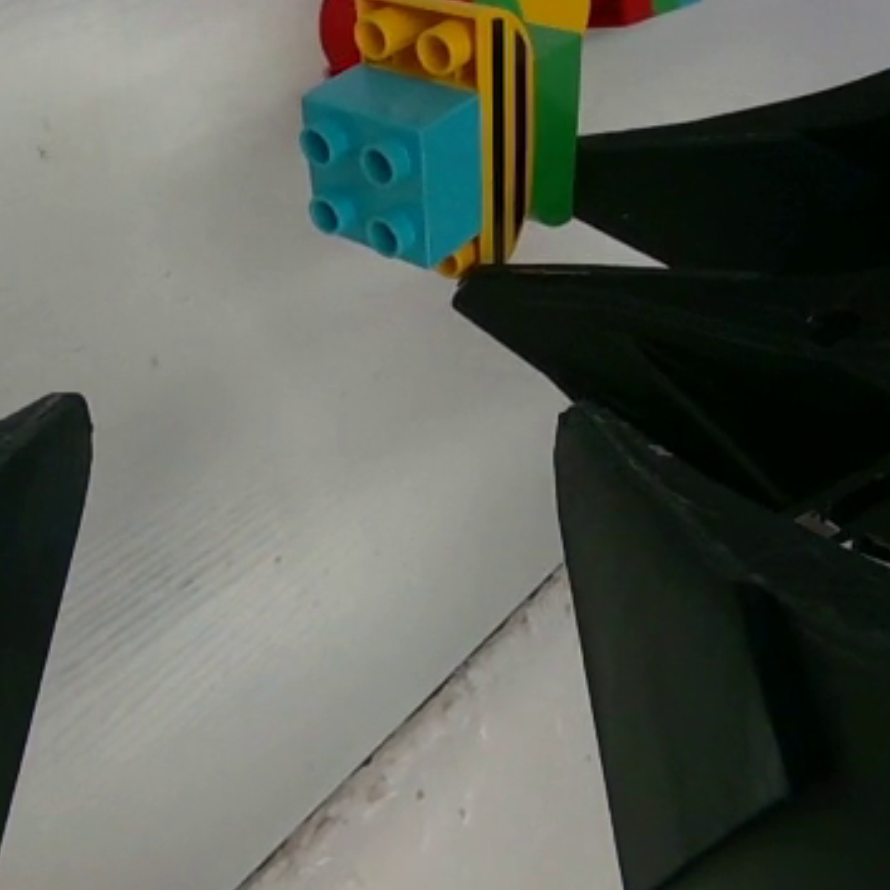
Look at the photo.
Is the gripper lined up with the yellow lego at pixel 466,46 to within 17 millimeters? Answer yes or no.
Answer: No.
i need the depth for the yellow lego at pixel 466,46
(in millimetres)
Answer: Approximately 187 millimeters.
